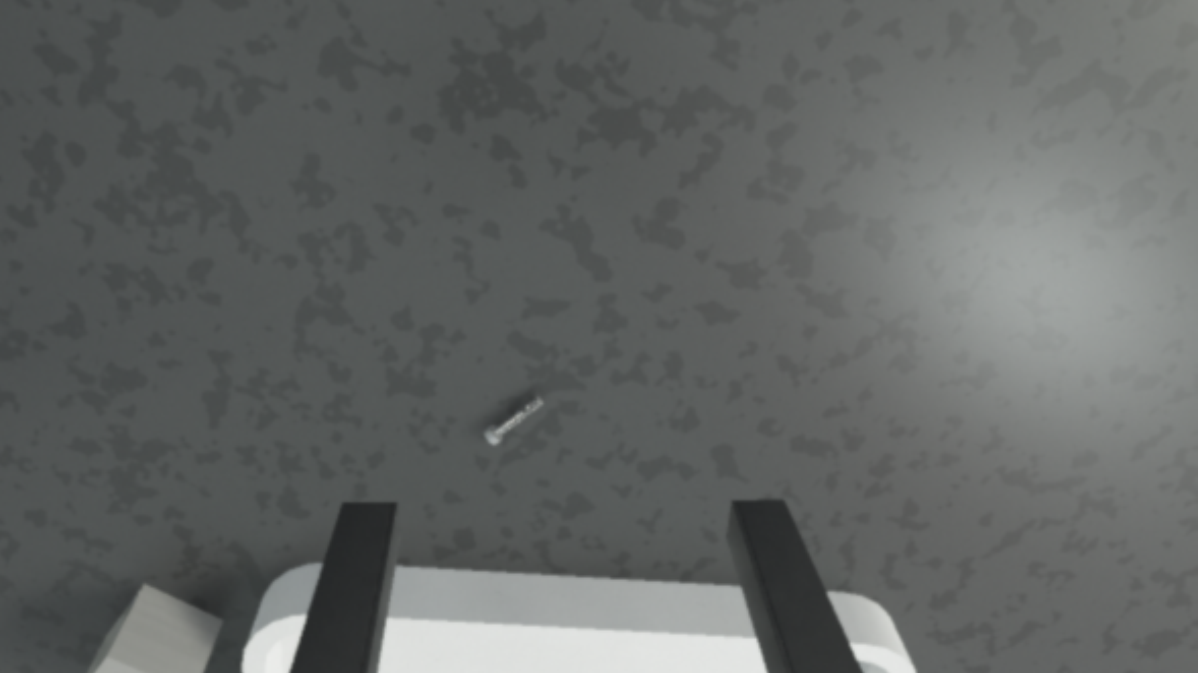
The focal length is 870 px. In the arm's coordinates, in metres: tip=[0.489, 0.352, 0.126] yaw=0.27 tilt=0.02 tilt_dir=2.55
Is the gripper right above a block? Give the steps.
Block: at (147, 665)
Going straight down, the gripper lands at: (552, 297)
Offset right in the image ≈ -0.127 m
Offset up in the image ≈ -0.121 m
Image right, in the arm's axes = (cos(yaw), sin(yaw)) = (cos(0.27), sin(0.27)) = (0.964, 0.267)
Image up, in the arm's axes = (-sin(yaw), cos(yaw)) = (-0.267, 0.964)
Move = offset right · image right + offset up · image up = -0.127 · (0.964, 0.267) + (-0.121) · (-0.267, 0.964) = (-0.090, -0.151) m
New position = tip + move = (0.489, 0.352) + (-0.090, -0.151) = (0.399, 0.201) m
Length of the move = √((-0.090)² + (-0.151)²) = 0.176 m
Lined up (within 0.02 m)? 0.176 ≥ 0.02, so no
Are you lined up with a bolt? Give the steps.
Bolt: at (513, 419)
Going straight down, the gripper lands at: (552, 297)
Offset right in the image ≈ -0.010 m
Offset up in the image ≈ -0.041 m
Image right, in the arm's axes = (cos(yaw), sin(yaw)) = (cos(0.27), sin(0.27)) = (0.964, 0.267)
Image up, in the arm's axes = (-sin(yaw), cos(yaw)) = (-0.267, 0.964)
Move = offset right · image right + offset up · image up = -0.010 · (0.964, 0.267) + (-0.041) · (-0.267, 0.964) = (0.001, -0.042) m
New position = tip + move = (0.489, 0.352) + (0.001, -0.042) = (0.490, 0.310) m
Length of the move = √(0.001² + (-0.042)²) = 0.042 m
Lined up (within 0.02 m)? 0.042 ≥ 0.02, so no
